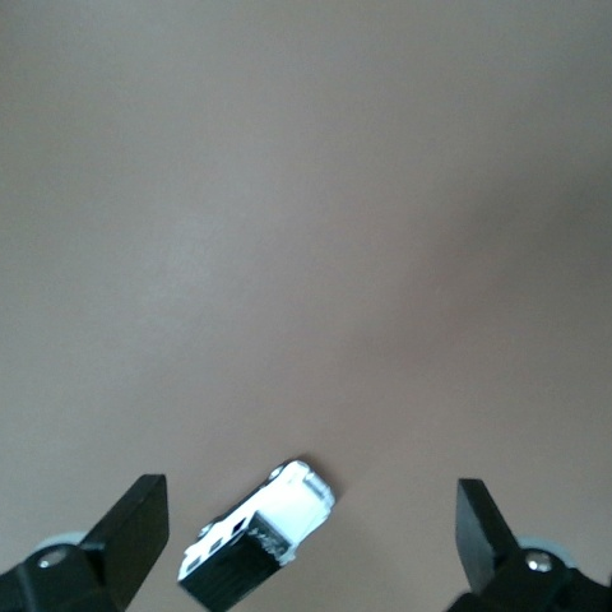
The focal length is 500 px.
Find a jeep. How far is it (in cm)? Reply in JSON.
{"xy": [259, 533], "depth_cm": 36.0}
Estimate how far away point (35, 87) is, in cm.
35.5
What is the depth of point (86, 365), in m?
0.393
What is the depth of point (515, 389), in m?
0.378
